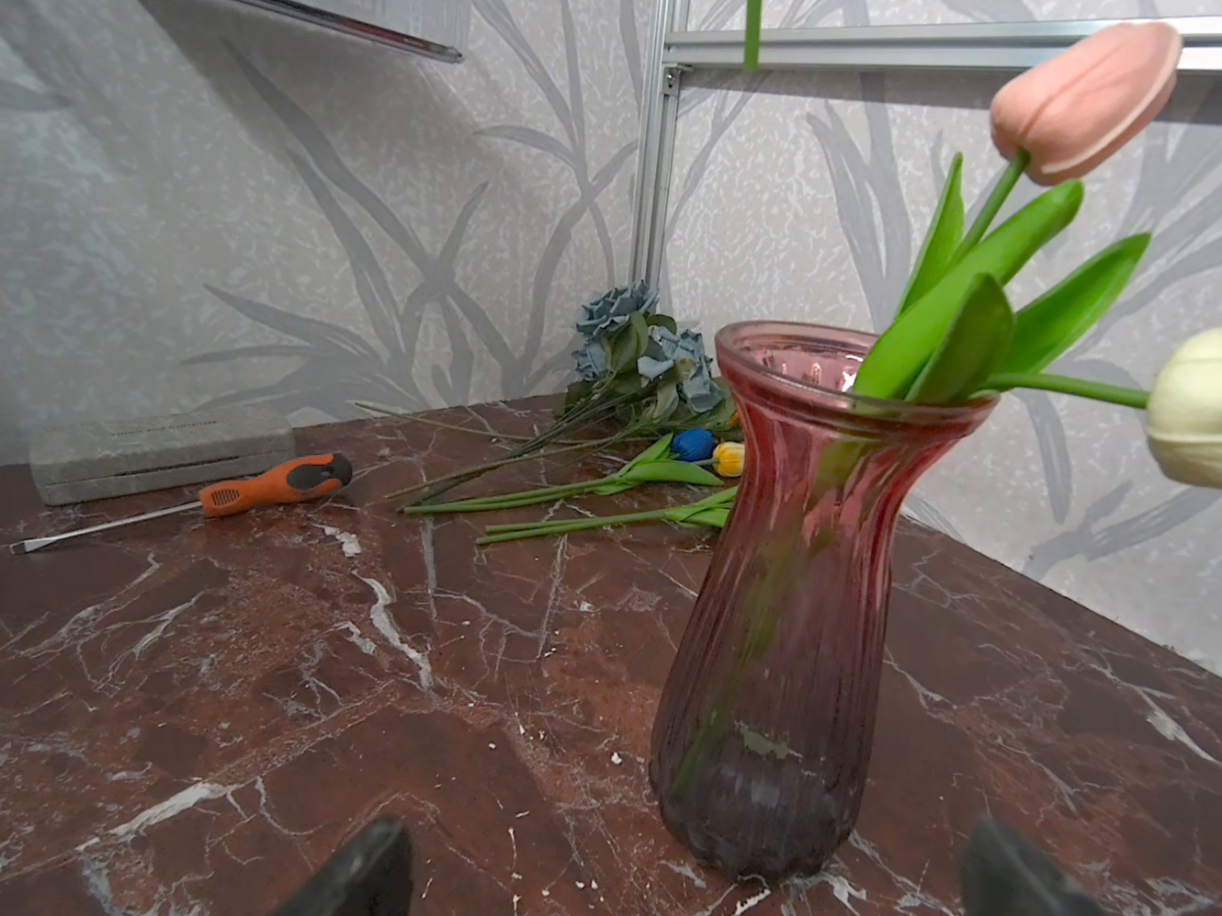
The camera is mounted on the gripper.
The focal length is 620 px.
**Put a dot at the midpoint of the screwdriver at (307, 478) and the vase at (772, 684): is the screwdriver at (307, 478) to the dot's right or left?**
left

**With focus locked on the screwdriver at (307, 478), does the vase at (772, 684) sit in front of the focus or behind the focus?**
in front of the focus

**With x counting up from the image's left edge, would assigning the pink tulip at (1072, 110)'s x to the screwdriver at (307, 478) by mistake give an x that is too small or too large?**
too large

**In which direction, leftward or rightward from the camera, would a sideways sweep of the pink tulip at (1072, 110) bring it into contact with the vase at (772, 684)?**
leftward

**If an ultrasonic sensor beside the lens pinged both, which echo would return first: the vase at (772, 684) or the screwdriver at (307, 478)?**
the vase

